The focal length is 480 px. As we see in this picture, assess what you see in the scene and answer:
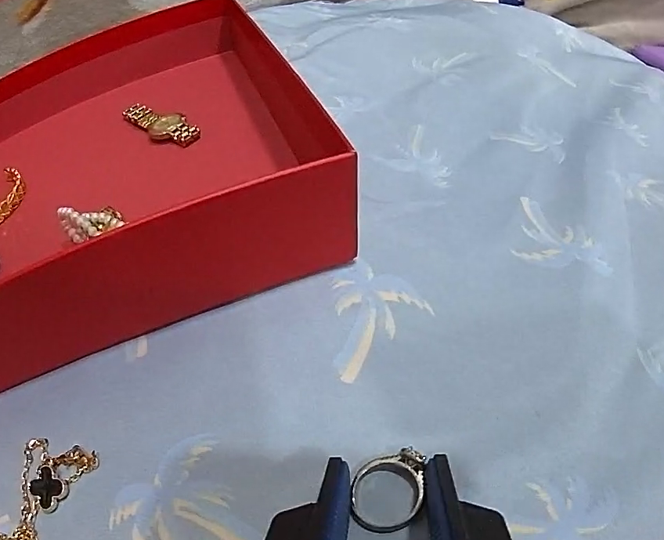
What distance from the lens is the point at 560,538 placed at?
0.10m

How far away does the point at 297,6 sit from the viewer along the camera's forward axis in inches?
16.04

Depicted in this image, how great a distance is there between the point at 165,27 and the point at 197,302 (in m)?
0.24

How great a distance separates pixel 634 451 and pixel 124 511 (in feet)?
0.51

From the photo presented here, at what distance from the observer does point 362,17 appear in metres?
0.36

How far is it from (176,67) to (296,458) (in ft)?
1.00

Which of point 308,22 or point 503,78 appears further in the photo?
point 308,22

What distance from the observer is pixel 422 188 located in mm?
225

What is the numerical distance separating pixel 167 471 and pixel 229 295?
0.07 metres

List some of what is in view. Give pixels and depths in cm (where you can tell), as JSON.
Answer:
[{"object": "red box", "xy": [198, 276], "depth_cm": 16.0}, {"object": "silver ring", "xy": [386, 493]}, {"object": "chain bracelet", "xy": [37, 499]}]

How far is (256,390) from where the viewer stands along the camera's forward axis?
14.8cm

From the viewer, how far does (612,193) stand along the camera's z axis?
0.22m

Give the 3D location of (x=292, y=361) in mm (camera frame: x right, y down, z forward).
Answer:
(-13, 30, 156)

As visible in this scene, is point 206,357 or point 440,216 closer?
point 206,357

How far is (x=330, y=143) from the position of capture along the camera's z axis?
171 millimetres

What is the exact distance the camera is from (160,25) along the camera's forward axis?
299mm

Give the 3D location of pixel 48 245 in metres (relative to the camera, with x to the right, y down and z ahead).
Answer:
(-0.141, -0.017, 0.210)
